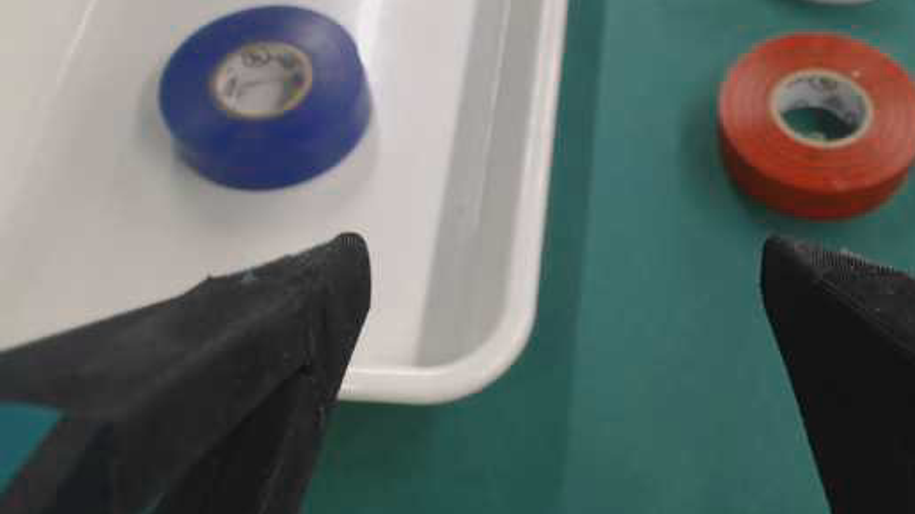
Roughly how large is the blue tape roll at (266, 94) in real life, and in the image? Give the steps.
Actual size ≈ 7.2 cm
Edge pixels: (171, 129), (363, 65)
Apparent size = √((363 - 171)² + (129 - 65)²) = 202 px
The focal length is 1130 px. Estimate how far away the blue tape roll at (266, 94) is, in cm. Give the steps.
Distance from the camera = focal length · actual size / apparent size = 1130 · 7.2 / 202 = 40.3 cm
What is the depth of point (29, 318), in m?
0.386
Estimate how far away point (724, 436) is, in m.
0.357
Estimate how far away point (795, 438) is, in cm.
35.7
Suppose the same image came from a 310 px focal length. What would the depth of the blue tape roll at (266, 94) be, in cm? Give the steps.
Distance from the camera = focal length · actual size / apparent size = 310 · 7.2 / 202 = 11.0 cm
